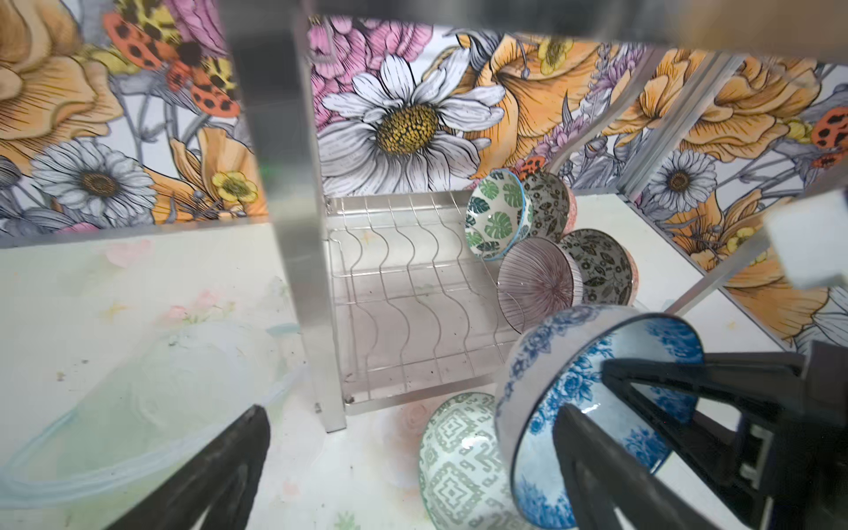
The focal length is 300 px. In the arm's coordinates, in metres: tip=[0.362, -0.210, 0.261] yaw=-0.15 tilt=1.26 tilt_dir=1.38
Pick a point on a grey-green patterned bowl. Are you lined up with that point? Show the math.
Grey-green patterned bowl: pixel (458, 463)
Going straight down, the gripper lands at: (378, 523)
Gap right in the picture: about 0.077 m
Gap up in the picture: about 0.042 m
Picture right, in the arm's axes = (cos(yaw), sin(yaw)) = (cos(-0.15), sin(-0.15)) = (0.989, -0.149)
Picture up, in the arm's axes = (-sin(yaw), cos(yaw)) = (0.149, 0.989)
Move = gap right * picture right + gap up * picture up = 0.077 * (0.989, -0.149) + 0.042 * (0.149, 0.989) = (0.082, 0.030) m
Target = tip + move = (0.362, -0.210) + (0.082, 0.030) = (0.444, -0.180) m
Length of the move = sqrt(0.082^2 + 0.030^2) = 0.087 m
Lined up (within 0.02 m)? 0.087 >= 0.02, so no
